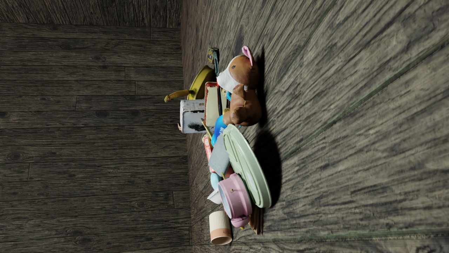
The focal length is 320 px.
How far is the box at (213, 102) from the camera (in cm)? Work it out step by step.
Endpoints: (214, 81), (212, 127)
True span ~ 17.9 cm
Apparent span = sqrt((214 - 212)**2 + (127 - 81)**2) = 46 px
Depth = focal length * true span / apparent span = 320 * 17.9 / 46 = 124.5 cm
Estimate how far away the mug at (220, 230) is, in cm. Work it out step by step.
Endpoints: (217, 211), (222, 245)
True span ~ 13.5 cm
Apparent span = sqrt((222 - 217)**2 + (245 - 211)**2) = 34 px
Depth = focal length * true span / apparent span = 320 * 13.5 / 34 = 127.1 cm
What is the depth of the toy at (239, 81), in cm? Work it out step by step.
Endpoints: (243, 46), (248, 126)
True span ~ 21.0 cm
Apparent span = sqrt((248 - 243)**2 + (126 - 46)**2) = 80 px
Depth = focal length * true span / apparent span = 320 * 21.0 / 80 = 84.0 cm
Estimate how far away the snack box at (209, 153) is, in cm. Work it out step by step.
Endpoints: (204, 134), (214, 172)
True span ~ 16.3 cm
Apparent span = sqrt((214 - 204)**2 + (172 - 134)**2) = 39 px
Depth = focal length * true span / apparent span = 320 * 16.3 / 39 = 133.7 cm
